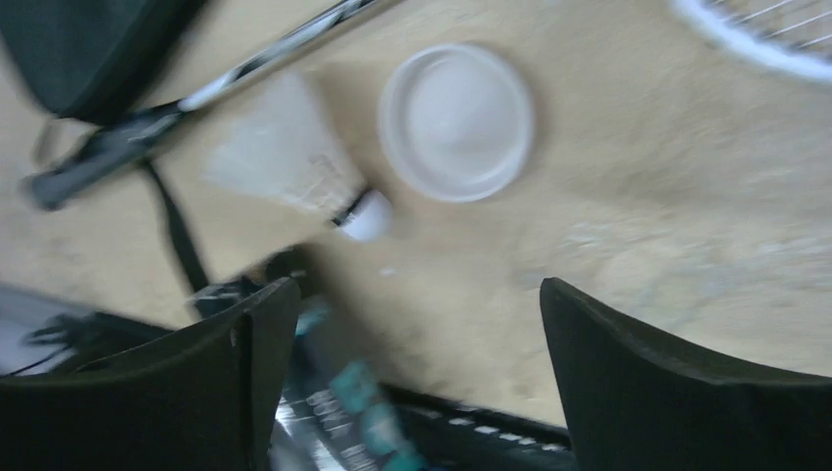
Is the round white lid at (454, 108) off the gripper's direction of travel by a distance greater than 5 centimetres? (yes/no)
no
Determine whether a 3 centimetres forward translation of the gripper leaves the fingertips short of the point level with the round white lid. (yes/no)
yes
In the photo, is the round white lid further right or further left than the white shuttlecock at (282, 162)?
right
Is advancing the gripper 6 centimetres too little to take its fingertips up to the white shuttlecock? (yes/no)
yes
